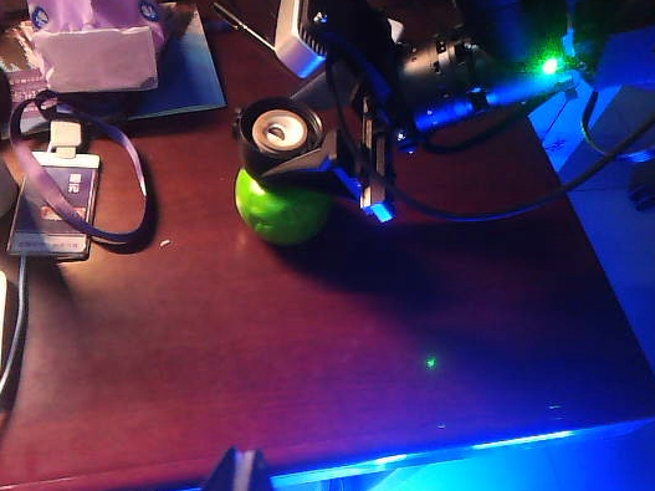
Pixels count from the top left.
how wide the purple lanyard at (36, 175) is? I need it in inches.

3.7

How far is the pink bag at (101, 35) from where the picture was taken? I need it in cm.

48.3

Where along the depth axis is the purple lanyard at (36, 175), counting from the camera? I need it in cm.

49.0

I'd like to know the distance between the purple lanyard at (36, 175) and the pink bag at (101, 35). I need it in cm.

13.3

